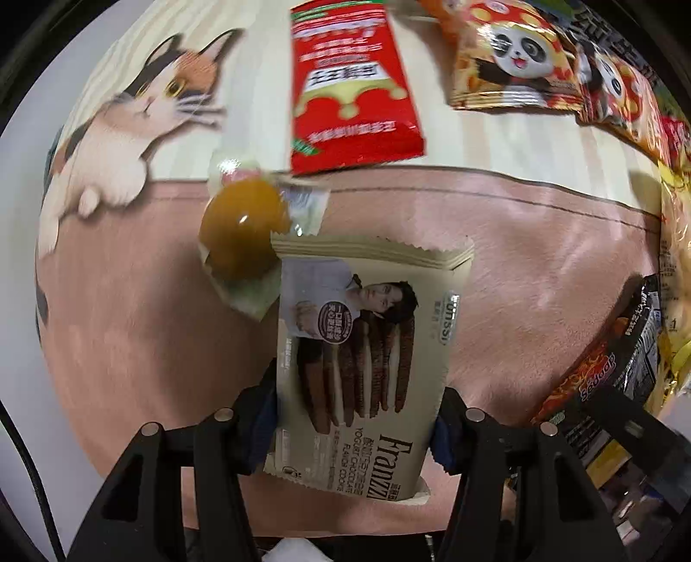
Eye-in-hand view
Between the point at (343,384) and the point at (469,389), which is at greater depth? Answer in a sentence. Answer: Of the point at (343,384) and the point at (469,389), the one farther from the camera is the point at (469,389).
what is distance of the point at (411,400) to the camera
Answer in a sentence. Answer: From the viewpoint of this photo, the point at (411,400) is 7.8 cm away.
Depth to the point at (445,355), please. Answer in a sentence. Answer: The depth of the point at (445,355) is 7.7 cm.
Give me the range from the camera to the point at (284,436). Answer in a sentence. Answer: The point at (284,436) sits 8.6 cm from the camera.
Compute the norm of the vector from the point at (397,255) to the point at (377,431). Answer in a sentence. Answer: The direct distance between the point at (397,255) and the point at (377,431) works out to 5.6 cm.
